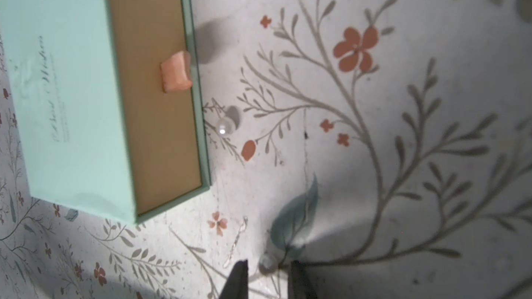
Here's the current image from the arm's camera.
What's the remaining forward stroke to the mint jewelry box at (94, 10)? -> 0.022 metres.
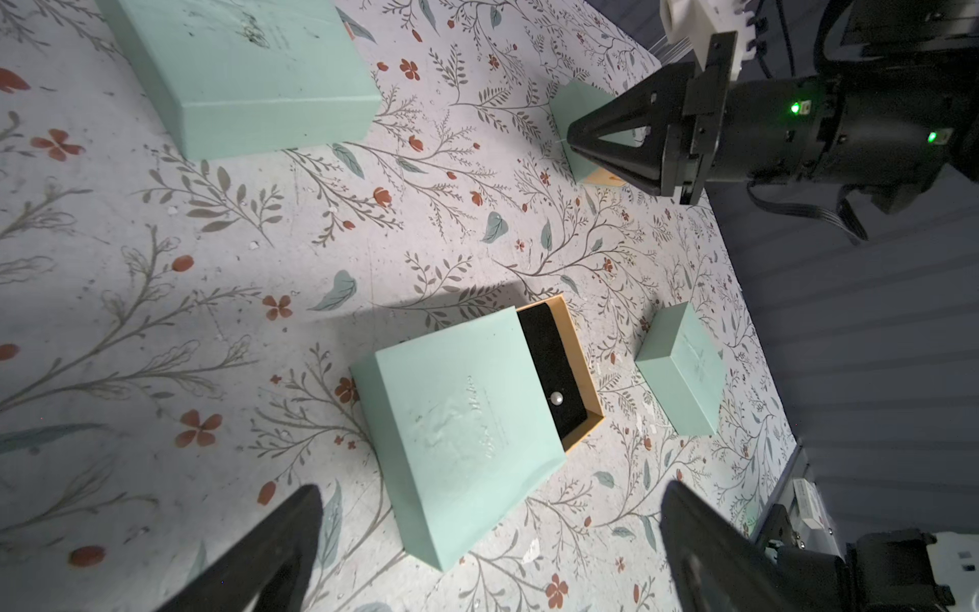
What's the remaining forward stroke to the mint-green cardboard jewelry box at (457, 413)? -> 0.063 metres.
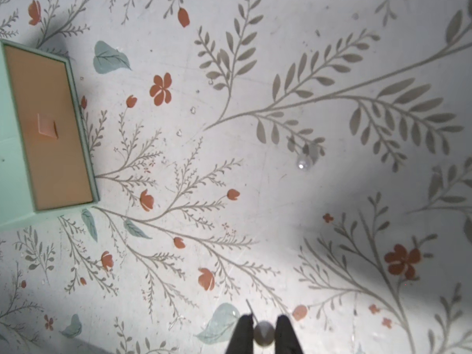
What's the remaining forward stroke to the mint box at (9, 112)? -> 0.076 metres.
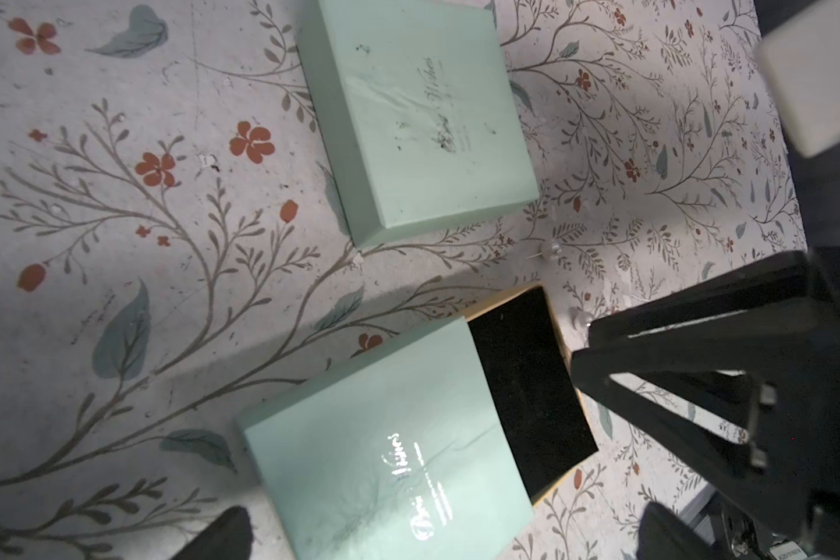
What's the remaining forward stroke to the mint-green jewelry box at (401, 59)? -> 0.129 metres.
